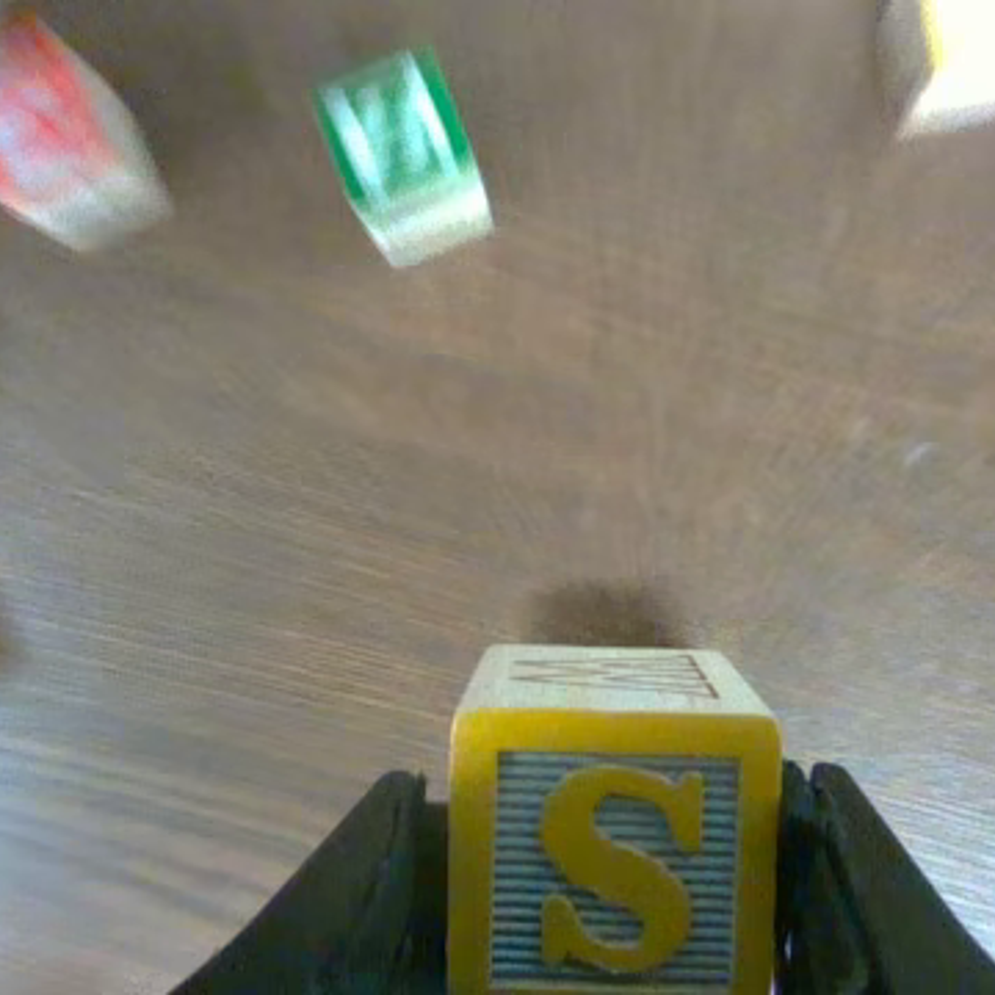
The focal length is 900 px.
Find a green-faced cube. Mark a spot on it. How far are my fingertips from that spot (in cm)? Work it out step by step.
Where the fingertips would meet: pixel (556, 823), depth ≈ 9.5 cm
Green-faced cube: pixel (391, 125), depth ≈ 19.3 cm
Forward = object depth - fingertip depth = 19.3 - 9.5 = 9.8 cm
Right of the fingertips ≈ -3.6 cm
Down from the fingertips ≈ -11.5 cm
Distance = sqrt(forward^2 + right^2 + down^2) = sqrt(9.8^2 + (-3.6)^2 + (-11.5)^2) = 15.5 cm
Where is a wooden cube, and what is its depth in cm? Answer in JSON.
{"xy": [968, 51], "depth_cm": 20.0}
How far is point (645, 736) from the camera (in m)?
0.080
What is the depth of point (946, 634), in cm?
22.0
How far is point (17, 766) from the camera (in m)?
0.224
